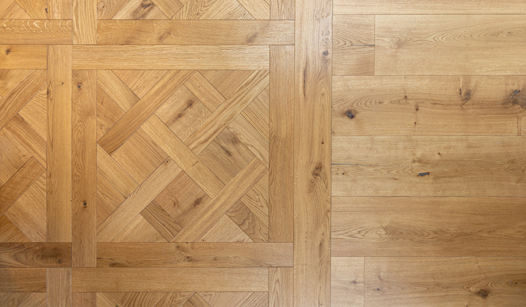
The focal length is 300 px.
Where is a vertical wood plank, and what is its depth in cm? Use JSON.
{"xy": [281, 143], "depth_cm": 106.6}
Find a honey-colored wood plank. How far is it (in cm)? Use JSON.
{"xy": [84, 168], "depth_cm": 106.2}
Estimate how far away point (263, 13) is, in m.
1.059
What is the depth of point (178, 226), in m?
1.067
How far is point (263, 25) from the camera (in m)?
1.057
